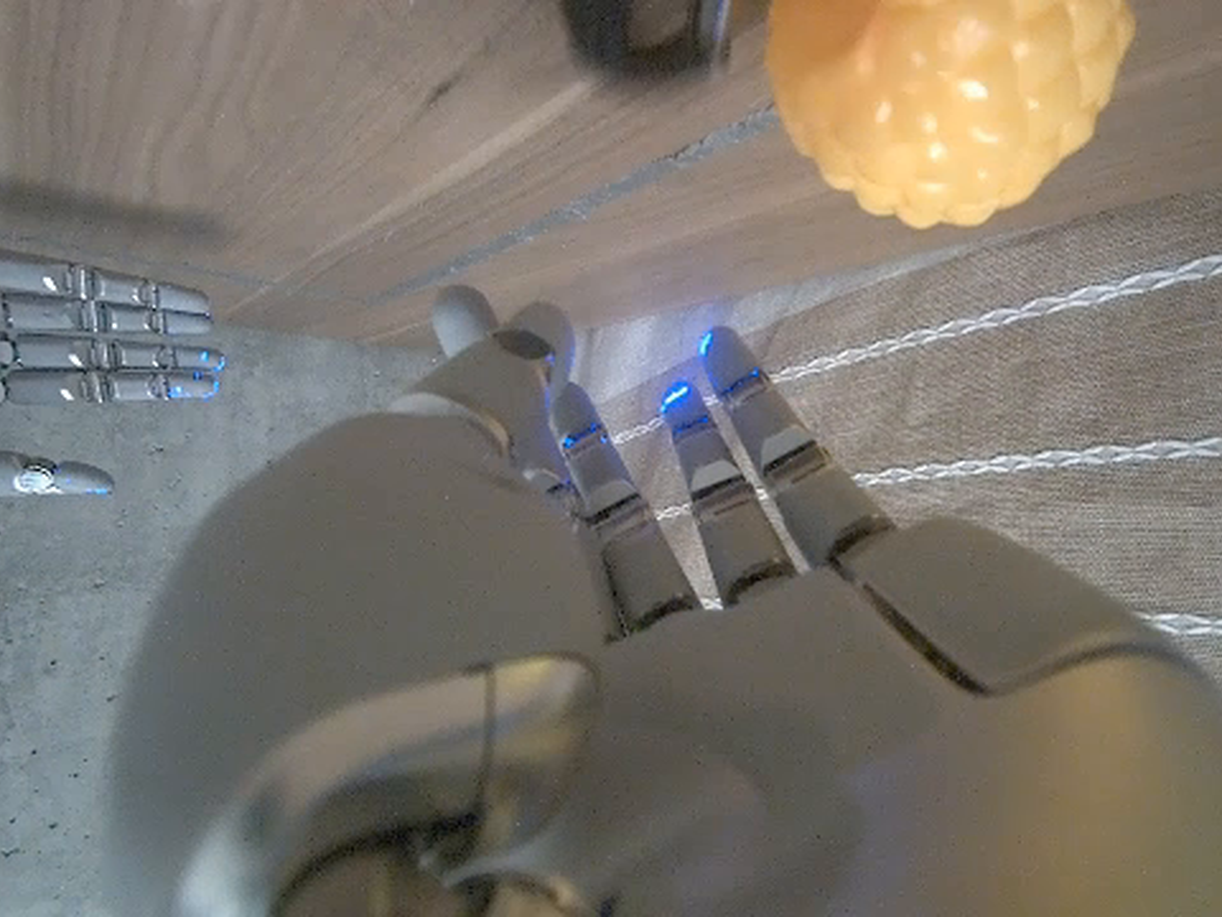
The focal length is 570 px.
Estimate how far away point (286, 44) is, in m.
0.226
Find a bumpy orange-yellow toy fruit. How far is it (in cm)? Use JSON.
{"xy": [940, 92], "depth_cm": 14.0}
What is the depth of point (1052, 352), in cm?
41.8
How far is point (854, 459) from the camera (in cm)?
52.3
